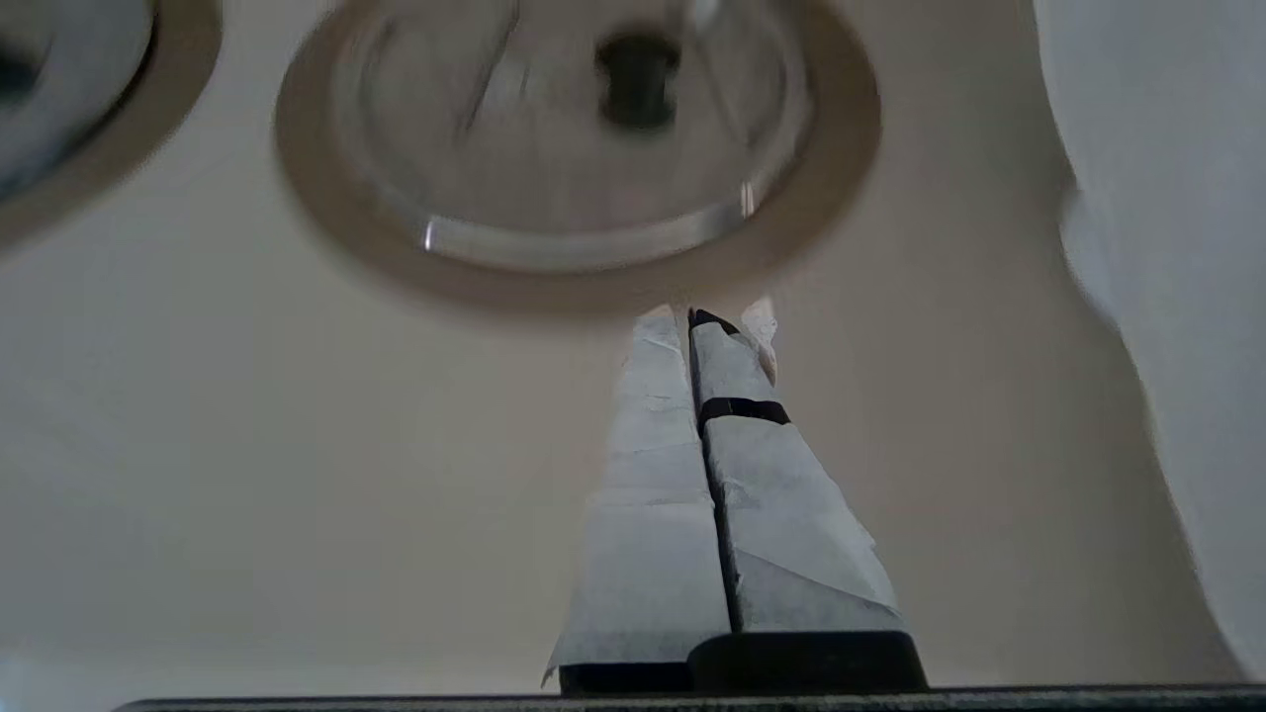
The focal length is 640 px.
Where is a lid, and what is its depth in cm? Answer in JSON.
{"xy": [569, 130], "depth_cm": 31.8}
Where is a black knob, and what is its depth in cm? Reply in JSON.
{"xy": [639, 55], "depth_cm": 31.0}
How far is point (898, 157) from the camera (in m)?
0.309
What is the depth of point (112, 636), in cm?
20.6
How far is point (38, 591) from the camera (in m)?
0.214
